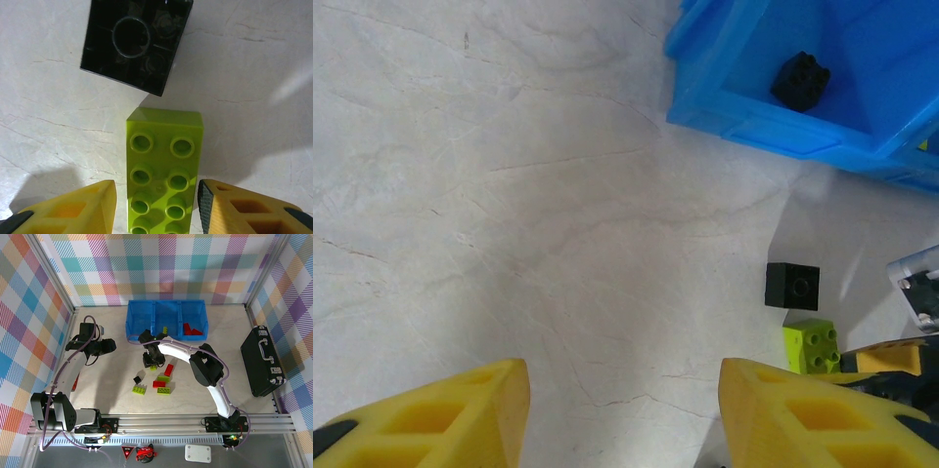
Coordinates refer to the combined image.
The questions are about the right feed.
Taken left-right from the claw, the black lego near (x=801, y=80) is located 13 cm to the right.
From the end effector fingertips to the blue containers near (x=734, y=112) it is 18 cm.
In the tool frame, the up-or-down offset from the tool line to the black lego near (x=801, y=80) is 5 cm up.
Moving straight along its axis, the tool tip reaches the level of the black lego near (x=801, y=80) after 24 cm.
